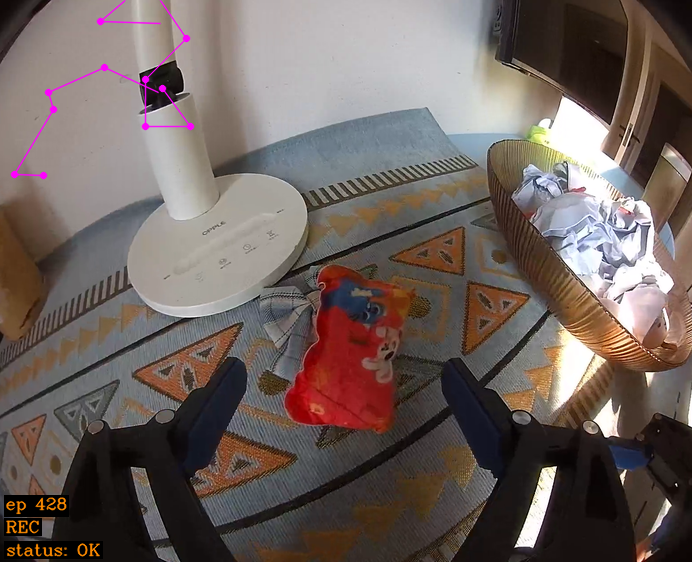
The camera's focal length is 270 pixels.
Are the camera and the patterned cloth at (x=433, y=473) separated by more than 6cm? yes
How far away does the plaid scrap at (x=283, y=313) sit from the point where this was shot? about 15.6cm
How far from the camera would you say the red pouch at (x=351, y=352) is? about 12.5cm
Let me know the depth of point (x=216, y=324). about 15.9cm
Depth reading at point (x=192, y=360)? about 14.2cm
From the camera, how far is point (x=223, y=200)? about 21.3cm
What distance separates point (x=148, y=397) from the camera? about 12.3cm
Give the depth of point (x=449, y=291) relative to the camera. about 18.3cm
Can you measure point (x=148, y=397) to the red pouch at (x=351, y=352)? about 12.8cm
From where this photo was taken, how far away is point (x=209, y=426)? about 7.1cm
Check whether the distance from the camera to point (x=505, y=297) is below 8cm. no
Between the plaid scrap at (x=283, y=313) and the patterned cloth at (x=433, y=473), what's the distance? about 12.3cm
